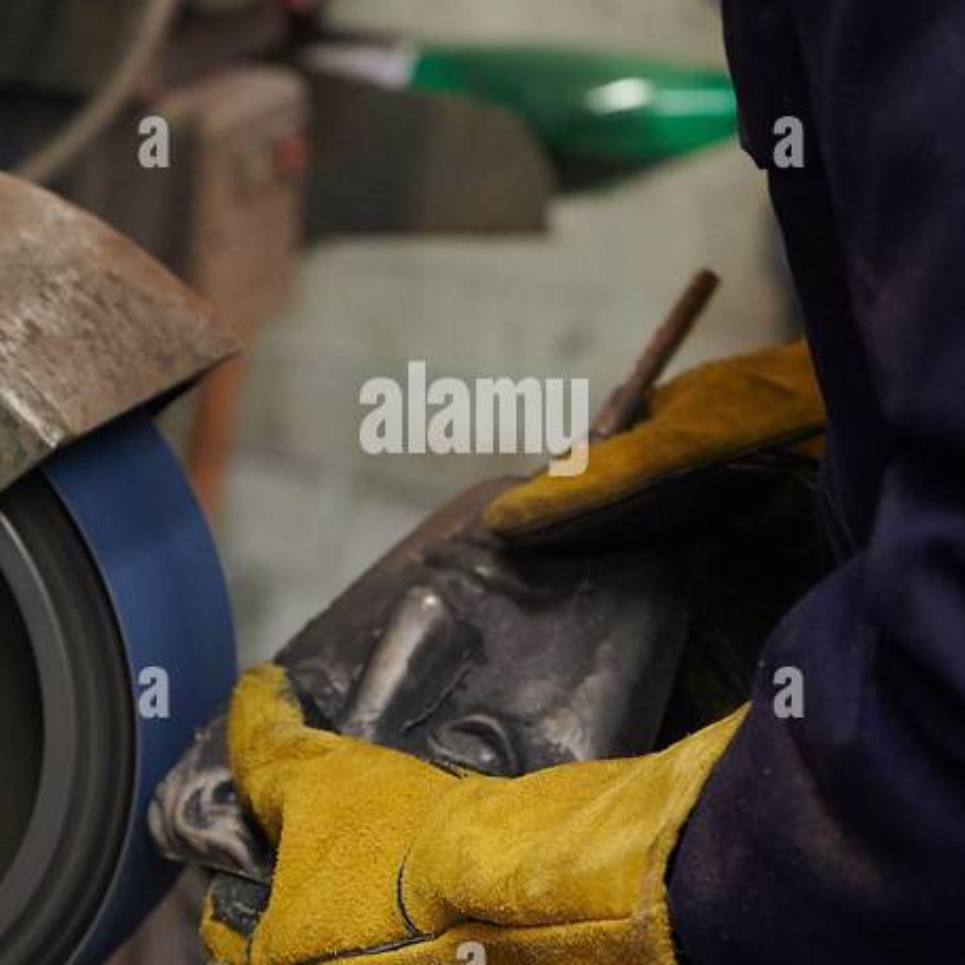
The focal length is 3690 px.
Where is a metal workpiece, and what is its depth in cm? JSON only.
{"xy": [453, 676], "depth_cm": 111.7}
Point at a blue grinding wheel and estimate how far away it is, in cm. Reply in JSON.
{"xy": [17, 758], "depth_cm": 110.1}
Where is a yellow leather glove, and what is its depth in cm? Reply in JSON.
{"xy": [498, 894], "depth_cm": 98.6}
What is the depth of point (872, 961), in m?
0.921
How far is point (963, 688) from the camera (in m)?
0.881
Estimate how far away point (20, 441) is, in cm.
103.6
